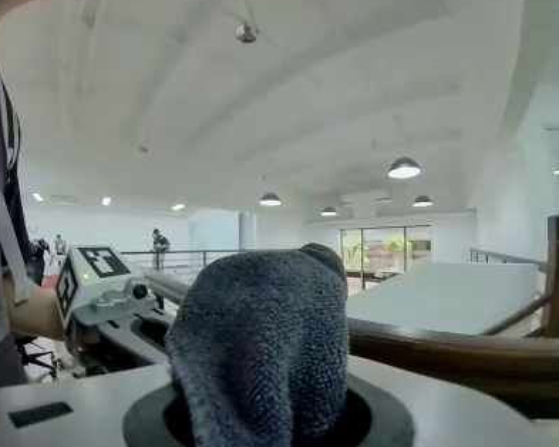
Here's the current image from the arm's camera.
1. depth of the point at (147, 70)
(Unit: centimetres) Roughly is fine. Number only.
248
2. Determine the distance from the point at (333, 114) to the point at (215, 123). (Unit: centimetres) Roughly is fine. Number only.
219
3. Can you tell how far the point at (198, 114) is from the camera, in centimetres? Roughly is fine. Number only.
362
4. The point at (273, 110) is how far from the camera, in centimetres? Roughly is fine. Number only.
362
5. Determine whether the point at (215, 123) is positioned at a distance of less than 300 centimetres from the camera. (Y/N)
N
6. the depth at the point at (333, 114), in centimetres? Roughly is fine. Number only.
361
